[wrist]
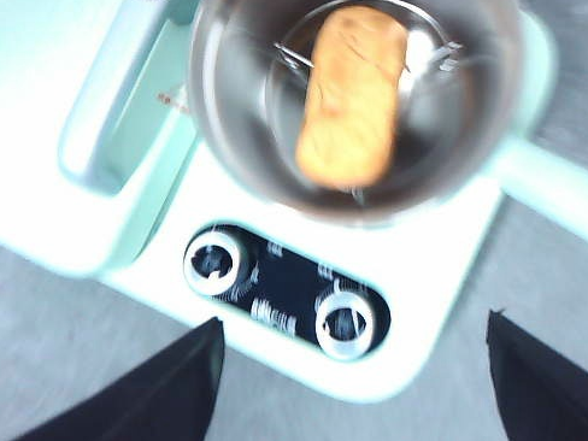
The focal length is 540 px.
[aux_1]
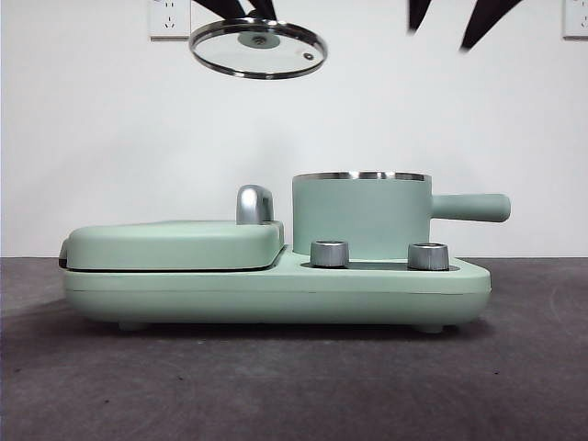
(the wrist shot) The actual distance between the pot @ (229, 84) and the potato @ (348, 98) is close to 6.1 cm.
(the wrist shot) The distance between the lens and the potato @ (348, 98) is 25.1 cm.
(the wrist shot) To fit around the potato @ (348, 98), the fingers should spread 4.3 cm.
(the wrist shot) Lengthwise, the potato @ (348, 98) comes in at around 8.8 cm.
